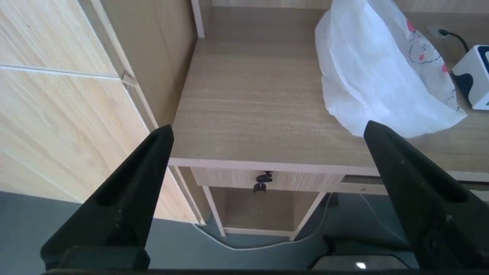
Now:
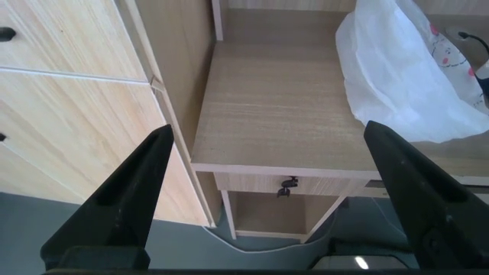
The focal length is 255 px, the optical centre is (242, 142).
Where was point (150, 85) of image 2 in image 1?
[122, 80]
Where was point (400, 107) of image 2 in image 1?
[371, 102]
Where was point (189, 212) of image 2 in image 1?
[177, 209]
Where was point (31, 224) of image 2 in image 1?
[22, 222]
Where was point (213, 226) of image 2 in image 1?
[203, 223]
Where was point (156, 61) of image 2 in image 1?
[126, 56]
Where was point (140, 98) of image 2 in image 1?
[114, 94]
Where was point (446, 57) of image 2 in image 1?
[422, 54]
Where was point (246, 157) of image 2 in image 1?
[219, 152]
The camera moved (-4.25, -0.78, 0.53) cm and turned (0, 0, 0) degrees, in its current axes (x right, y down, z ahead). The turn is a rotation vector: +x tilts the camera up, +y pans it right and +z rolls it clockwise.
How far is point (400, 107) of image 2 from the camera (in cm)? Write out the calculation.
Same point in image 1: (371, 102)
Lens distortion: small
Corrected for the turn = (371, 102) rotated by (0, 0, 0) degrees = (371, 102)
Parallax in x = 371 − 400 = -29 px
Pixels from centre = 371 − 242 = 129 px
Depth = (focal length × move right − pixels from centre × move ahead) ÷ parallax = (255 × (-4.25) − 129 × 0.53) ÷ (-29) = (-1083.75 − 68.37) ÷ (-29) = -1152.12 ÷ (-29) = 39.7 cm
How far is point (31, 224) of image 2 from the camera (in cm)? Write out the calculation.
Same point in image 1: (22, 222)
Lens distortion: small
Corrected for the turn = (22, 222) rotated by (0, 0, 0) degrees = (22, 222)
Parallax in x = 22 − 31 = -9 px, too small to triangulate
Estimated depth ≈ 106.5 cm
